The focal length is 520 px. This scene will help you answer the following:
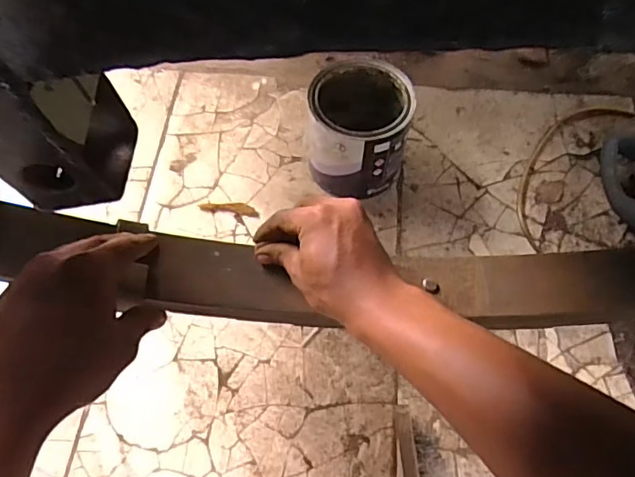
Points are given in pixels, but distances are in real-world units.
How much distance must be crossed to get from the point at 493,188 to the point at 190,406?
55.3 cm

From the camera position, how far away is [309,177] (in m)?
0.839

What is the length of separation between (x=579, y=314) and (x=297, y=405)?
1.195 ft

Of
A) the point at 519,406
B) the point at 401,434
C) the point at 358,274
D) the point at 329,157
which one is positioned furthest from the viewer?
the point at 329,157

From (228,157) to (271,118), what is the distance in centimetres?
10.6

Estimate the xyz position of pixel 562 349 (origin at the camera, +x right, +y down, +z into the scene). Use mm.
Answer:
(333, 151, 705)

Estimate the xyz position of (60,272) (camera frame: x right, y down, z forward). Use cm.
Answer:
(-14.4, 1.9, 29.1)

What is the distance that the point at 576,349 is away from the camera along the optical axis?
0.705 m

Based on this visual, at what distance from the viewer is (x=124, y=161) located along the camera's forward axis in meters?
0.312

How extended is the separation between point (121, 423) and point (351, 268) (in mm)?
449

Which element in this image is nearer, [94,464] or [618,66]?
[94,464]

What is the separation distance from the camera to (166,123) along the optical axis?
889 millimetres

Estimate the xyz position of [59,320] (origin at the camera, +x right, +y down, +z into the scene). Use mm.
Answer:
(-135, 43, 272)

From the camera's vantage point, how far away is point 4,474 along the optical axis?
227mm

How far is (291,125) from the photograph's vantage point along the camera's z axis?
88.3 centimetres

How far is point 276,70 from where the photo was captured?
36.96 inches

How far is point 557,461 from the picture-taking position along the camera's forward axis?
0.263 meters

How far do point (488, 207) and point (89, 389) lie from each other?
0.666 metres

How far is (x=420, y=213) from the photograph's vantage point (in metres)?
0.806

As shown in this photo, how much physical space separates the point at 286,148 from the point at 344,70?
16.9 centimetres

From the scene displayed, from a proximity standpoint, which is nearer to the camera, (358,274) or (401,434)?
(358,274)

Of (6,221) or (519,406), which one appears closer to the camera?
(519,406)

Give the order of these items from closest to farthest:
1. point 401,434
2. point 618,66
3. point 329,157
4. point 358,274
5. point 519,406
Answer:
point 519,406, point 358,274, point 401,434, point 329,157, point 618,66
